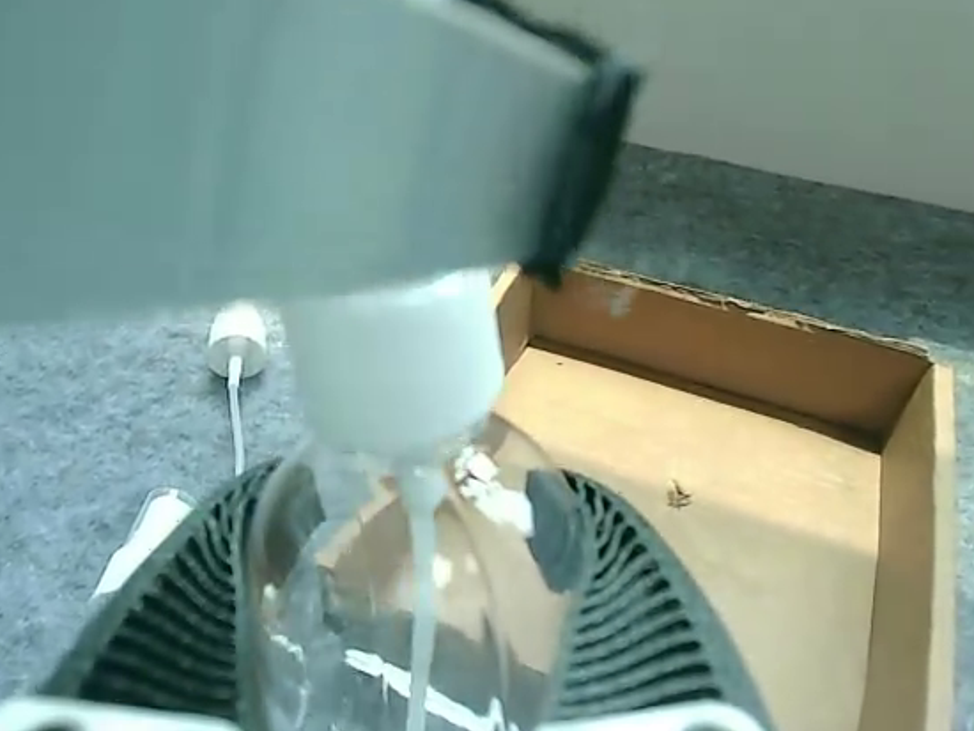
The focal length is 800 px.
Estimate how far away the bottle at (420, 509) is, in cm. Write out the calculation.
Physical size ≈ 3.9 cm
Edge pixels: (255, 509), (574, 509)
Size in the image = 574 − 255 = 319 px
Depth = focal length × physical size ÷ size in the image = 800 × 3.9 ÷ 319 = 9.8 cm
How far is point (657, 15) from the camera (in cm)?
41.4
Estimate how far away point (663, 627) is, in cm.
8.2
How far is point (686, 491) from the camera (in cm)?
27.5
